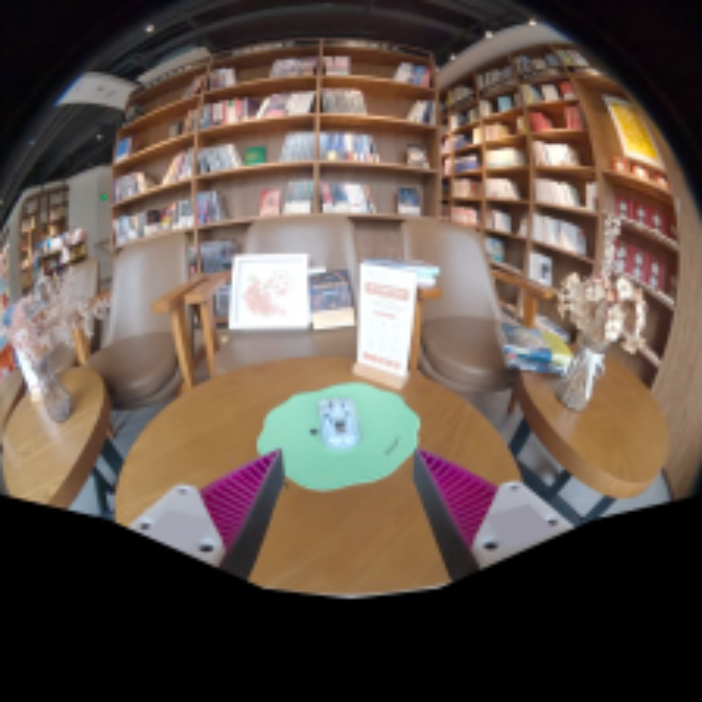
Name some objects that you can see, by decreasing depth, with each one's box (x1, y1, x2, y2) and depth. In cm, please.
- dark book: [398, 188, 420, 216]; 183.7 cm
- brown leather chair: [185, 213, 357, 376]; 103.6 cm
- dark book: [310, 270, 354, 329]; 99.4 cm
- white framed picture: [229, 254, 310, 329]; 96.5 cm
- brown leather chair: [401, 219, 552, 395]; 84.3 cm
- brown leather chair: [85, 235, 201, 411]; 73.5 cm
- white menu sign: [357, 263, 417, 376]; 46.0 cm
- green mat: [257, 382, 420, 492]; 41.6 cm
- round wooden side table: [116, 357, 520, 595]; 25.4 cm

